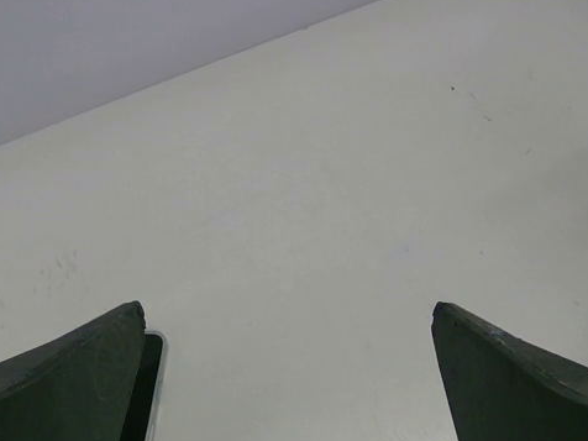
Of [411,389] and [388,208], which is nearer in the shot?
[411,389]

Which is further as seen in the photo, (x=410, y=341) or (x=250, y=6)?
(x=250, y=6)

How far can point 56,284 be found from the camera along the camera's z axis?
52.5 centimetres

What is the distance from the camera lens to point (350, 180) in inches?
22.76

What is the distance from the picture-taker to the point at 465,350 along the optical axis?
121mm

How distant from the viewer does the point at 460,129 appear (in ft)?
2.01

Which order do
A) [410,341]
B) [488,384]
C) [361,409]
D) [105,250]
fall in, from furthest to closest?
[105,250]
[410,341]
[361,409]
[488,384]

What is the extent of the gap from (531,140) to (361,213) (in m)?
0.23

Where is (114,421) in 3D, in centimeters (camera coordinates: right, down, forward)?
(-4.6, 5.2, 12.1)

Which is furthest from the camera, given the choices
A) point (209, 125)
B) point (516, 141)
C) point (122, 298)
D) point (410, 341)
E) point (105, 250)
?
point (209, 125)

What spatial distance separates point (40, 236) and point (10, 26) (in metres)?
0.24

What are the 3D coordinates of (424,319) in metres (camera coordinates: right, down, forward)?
(0.129, 0.098, 0.474)

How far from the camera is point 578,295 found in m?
0.48

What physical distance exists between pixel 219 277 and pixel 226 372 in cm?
10.5

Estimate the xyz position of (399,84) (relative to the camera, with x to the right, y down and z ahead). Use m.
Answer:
(0.142, -0.181, 0.664)

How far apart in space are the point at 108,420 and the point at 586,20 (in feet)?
2.71

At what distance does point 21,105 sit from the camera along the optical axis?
630mm

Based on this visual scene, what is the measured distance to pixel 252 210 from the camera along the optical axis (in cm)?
56.3

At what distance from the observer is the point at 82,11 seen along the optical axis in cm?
58.4

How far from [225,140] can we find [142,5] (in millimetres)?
190

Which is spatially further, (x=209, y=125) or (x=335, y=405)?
(x=209, y=125)

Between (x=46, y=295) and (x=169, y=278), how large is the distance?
5.37 inches

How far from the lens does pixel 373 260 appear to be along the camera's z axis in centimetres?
51.6
